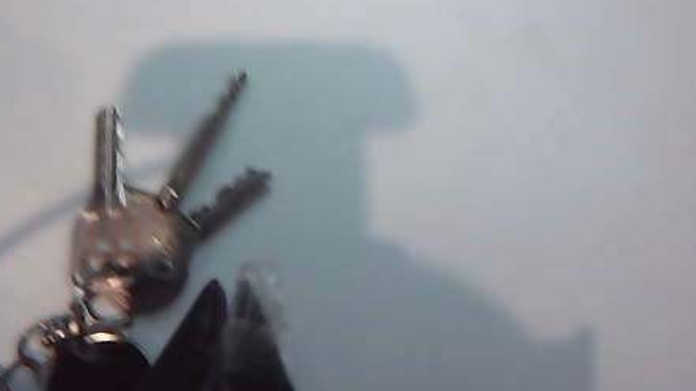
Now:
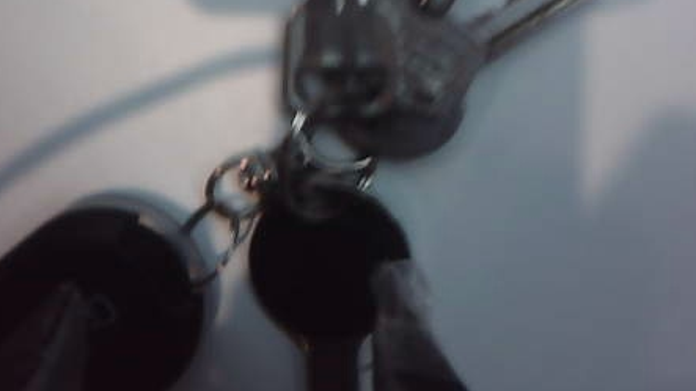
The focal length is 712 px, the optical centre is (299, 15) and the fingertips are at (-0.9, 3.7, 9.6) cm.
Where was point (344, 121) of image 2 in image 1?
[111, 291]
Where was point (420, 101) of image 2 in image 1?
[159, 271]
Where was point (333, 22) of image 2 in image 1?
[104, 221]
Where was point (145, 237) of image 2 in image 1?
out of view
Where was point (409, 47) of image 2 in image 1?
[152, 235]
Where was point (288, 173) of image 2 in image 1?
[73, 331]
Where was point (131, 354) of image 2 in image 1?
out of view
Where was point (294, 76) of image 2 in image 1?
[78, 261]
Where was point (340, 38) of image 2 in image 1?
[108, 233]
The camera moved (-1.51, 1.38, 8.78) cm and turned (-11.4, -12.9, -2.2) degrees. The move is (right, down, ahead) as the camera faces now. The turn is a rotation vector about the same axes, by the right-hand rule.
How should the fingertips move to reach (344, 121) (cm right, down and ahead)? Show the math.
Same point in image 1: (111, 291)
Lens distortion: small
Without the rotation = (111, 291) rotated by (11.4, 12.9, 2.2) degrees = (274, 127)
Parallax in x = 274 − 344 = -70 px
Pixels from centre = 274 − 299 = -25 px
Depth = (focal length × move right − pixels from centre × move ahead) / parallax = (712 × (-1.51) − (-25) × 8.78) / (-70) = (-1075.12 − (-219.5)) / (-70) = -855.62 / (-70) = 12.2 cm
Right of the camera = (x − centre x) × depth / focal length = (344 − 299) × 12.2 / 712 = 0.8 cm
Down from the camera = (y − centre y) × depth / focal length = (121 − 15) × 12.2 / 712 = 1.8 cm
Offset = (right, down, depth) − fingertips = (0.8, 1.8, 12.2) − (-0.9, 3.7, 9.6) = (1.7, -1.9, 2.6) cm
Between the fingers? no
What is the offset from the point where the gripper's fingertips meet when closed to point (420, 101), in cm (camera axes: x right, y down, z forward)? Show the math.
Same point in image 1: (159, 271)
Lens distortion: small
Without the rotation = (159, 271) rotated by (11.4, 12.9, 2.2) degrees = (318, 114)
Parallax in x = 318 − 420 = -102 px
Pixels from centre = 318 − 299 = 19 px
Depth = (focal length × move right − pixels from centre × move ahead) / parallax = (712 × (-1.51) − 19 × 8.78) / (-102) = (-1075.12 − 166.82) / (-102) = -1241.94 / (-102) = 12.2 cm
Right of the camera = (x − centre x) × depth / focal length = (420 − 299) × 12.2 / 712 = 2.1 cm
Down from the camera = (y − centre y) × depth / focal length = (101 − 15) × 12.2 / 712 = 1.5 cm
Offset = (right, down, depth) − fingertips = (2.1, 1.5, 12.2) − (-0.9, 3.7, 9.6) = (3.0, -2.2, 2.6) cm
Between the fingers? no
